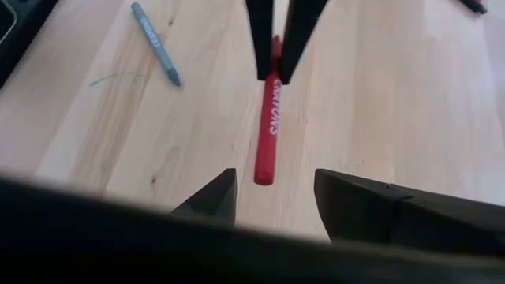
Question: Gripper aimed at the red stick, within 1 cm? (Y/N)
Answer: N

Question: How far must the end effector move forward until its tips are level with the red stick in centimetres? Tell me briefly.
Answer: About 1.0 cm along the axis.

